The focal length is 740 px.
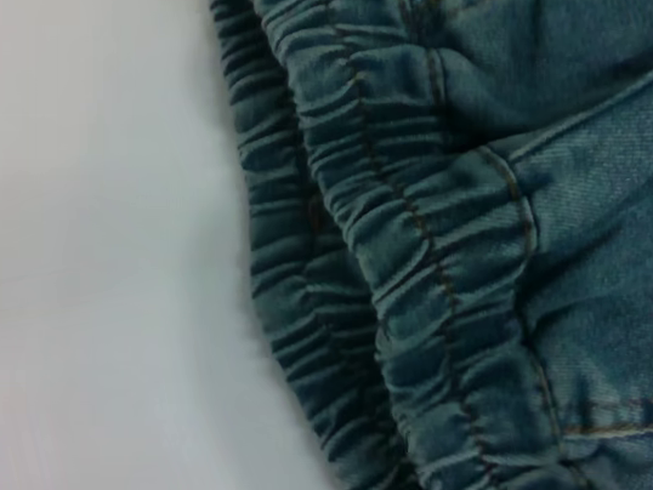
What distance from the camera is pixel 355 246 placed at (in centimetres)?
19.4

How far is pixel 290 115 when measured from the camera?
0.219 m

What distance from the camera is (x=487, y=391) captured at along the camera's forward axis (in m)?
0.200

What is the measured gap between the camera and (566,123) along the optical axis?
203 millimetres

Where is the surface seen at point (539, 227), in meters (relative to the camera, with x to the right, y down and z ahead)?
(0.055, -0.005, 0.195)

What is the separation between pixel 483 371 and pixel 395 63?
0.090 meters

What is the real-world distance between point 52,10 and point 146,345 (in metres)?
0.107

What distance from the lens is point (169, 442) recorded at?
207mm

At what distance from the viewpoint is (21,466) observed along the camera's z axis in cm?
20.6

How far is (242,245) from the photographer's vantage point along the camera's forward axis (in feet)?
0.708

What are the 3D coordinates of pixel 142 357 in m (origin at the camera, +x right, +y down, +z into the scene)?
(-0.053, 0.032, 0.211)

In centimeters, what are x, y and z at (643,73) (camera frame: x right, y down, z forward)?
(9.6, -5.2, 22.8)

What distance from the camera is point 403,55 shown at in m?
0.214

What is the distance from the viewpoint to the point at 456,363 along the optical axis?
7.85 inches

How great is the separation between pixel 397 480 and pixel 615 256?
87 mm

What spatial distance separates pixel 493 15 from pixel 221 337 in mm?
126

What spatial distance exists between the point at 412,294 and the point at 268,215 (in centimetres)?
5.1

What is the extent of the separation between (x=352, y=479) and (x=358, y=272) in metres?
0.056
